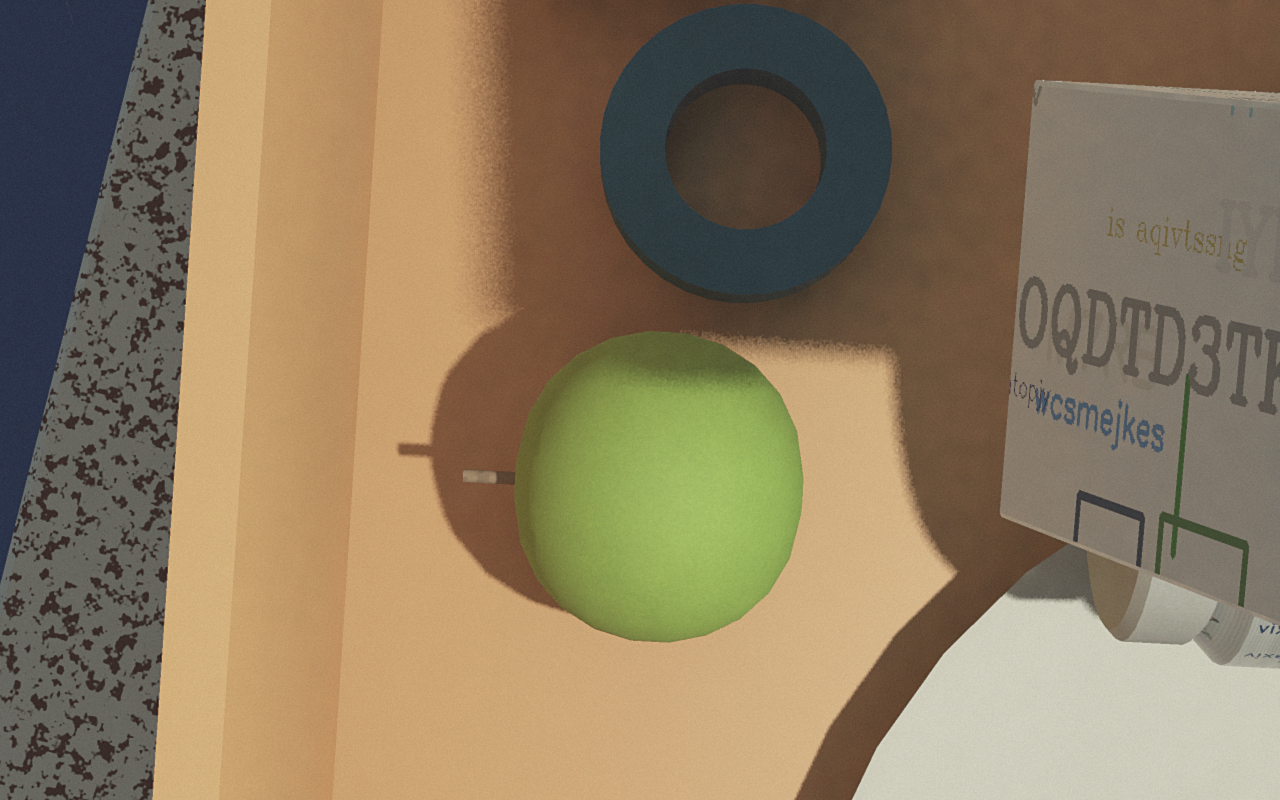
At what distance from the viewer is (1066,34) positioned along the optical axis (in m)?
0.594

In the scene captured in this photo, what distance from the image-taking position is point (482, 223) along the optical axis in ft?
1.940

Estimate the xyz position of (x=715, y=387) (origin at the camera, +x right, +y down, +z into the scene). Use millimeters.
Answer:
(14, -2, 538)

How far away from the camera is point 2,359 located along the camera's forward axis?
1269 millimetres

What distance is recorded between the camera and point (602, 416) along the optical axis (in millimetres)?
534

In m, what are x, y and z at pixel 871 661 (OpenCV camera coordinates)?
(0.047, 0.053, 0.586)

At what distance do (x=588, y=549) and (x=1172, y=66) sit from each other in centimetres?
16.3

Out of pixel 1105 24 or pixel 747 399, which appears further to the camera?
pixel 1105 24

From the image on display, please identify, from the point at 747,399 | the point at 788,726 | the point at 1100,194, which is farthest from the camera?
the point at 788,726

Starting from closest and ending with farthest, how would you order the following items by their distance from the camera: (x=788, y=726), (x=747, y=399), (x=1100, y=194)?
(x=1100, y=194), (x=747, y=399), (x=788, y=726)

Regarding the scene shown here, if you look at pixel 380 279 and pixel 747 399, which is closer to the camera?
pixel 747 399

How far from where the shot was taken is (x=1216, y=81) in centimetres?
59.3

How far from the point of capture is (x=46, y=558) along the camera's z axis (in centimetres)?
59.0

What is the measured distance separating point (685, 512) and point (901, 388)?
0.078 m

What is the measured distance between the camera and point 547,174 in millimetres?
592

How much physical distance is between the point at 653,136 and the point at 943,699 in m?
0.124

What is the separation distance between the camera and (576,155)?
1.942 ft

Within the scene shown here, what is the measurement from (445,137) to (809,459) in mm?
99

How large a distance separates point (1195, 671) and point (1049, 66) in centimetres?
12.6

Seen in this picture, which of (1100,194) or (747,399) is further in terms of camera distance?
(747,399)

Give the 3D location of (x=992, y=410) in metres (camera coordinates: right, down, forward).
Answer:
(0.072, 0.002, 0.589)

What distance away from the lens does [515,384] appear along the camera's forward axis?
0.589m

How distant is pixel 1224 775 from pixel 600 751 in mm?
125
